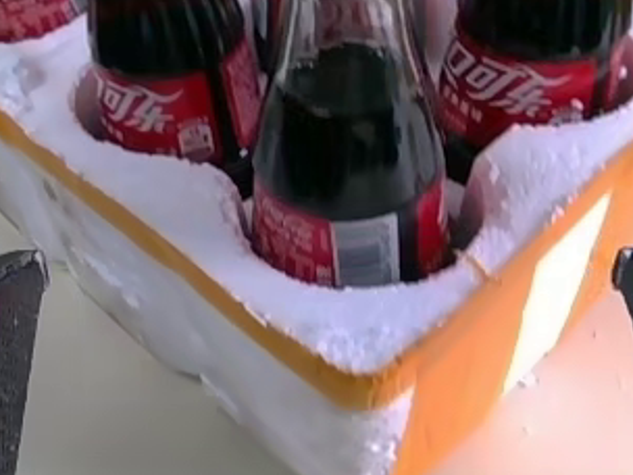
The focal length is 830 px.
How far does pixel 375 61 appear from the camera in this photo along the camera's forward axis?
178mm

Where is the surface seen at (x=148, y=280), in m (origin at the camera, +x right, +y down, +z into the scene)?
(-0.051, 0.013, 0.245)

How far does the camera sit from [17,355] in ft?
0.29

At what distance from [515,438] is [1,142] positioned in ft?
0.64

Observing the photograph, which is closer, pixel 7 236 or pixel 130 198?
pixel 130 198

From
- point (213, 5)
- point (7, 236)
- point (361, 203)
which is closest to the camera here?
point (361, 203)

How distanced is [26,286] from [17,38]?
0.718 feet

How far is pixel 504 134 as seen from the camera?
0.764 feet

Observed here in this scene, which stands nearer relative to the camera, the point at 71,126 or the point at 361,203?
the point at 361,203

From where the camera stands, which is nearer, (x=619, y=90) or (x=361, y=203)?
(x=361, y=203)

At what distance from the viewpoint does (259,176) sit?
205 mm

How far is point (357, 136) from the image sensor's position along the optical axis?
0.602 feet

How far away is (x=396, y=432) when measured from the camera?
213 millimetres

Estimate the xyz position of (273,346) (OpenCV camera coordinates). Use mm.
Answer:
(-10, 26, 198)

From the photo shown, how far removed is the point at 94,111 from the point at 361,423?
5.09 inches

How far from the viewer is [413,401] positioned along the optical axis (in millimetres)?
203

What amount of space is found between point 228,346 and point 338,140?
2.86 inches

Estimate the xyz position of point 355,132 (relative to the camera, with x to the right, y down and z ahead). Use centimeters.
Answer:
(0.8, -2.3, 18.3)

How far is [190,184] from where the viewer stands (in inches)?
8.84

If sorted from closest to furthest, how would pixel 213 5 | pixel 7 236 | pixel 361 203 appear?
pixel 361 203
pixel 213 5
pixel 7 236

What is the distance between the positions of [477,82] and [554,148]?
3.1 centimetres

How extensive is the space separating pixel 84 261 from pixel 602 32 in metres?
0.18

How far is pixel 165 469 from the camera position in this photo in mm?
266
